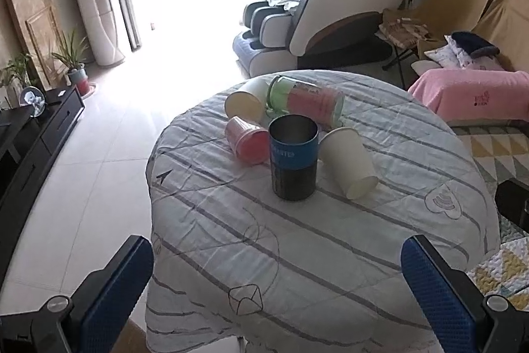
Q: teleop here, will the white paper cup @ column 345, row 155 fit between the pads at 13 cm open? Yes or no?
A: Yes
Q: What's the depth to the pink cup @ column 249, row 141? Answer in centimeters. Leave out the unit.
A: 47.6
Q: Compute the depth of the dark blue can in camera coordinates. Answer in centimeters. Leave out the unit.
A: 39.4
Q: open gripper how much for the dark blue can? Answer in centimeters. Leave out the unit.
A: 6.1
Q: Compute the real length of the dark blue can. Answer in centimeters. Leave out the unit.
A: 12.0
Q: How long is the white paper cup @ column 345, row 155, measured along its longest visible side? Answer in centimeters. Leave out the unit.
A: 10.3
